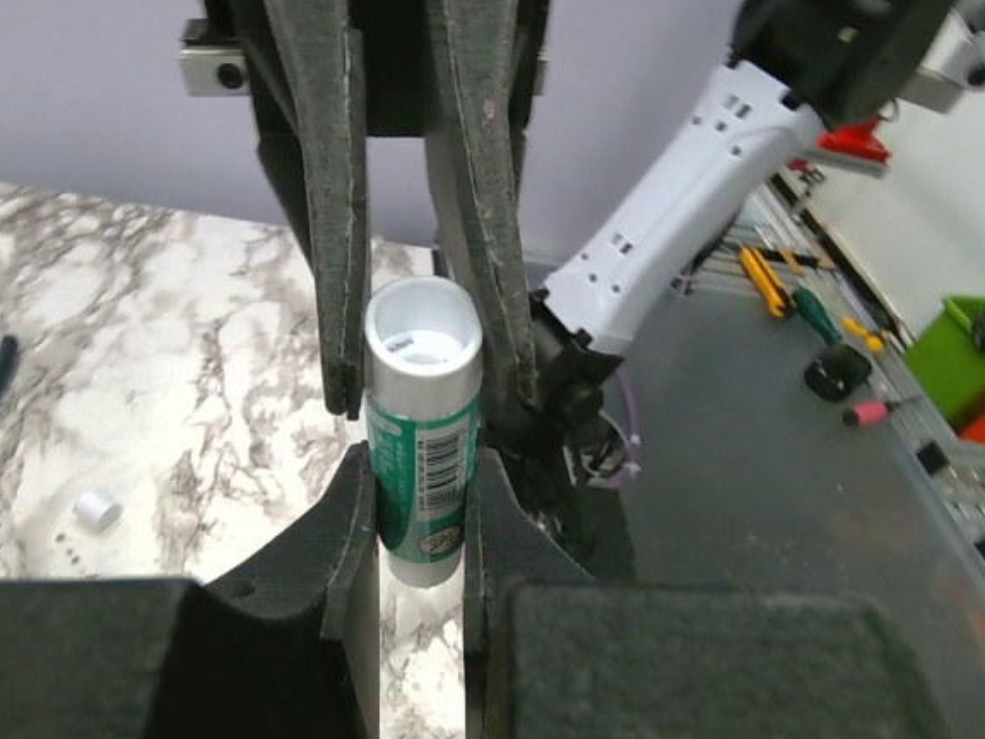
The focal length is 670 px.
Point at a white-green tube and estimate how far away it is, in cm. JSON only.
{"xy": [423, 327], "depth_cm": 9.9}
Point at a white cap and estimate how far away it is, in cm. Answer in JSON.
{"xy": [96, 507], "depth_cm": 43.6}
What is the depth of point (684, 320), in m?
0.780
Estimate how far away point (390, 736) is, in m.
0.405
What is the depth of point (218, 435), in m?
0.516
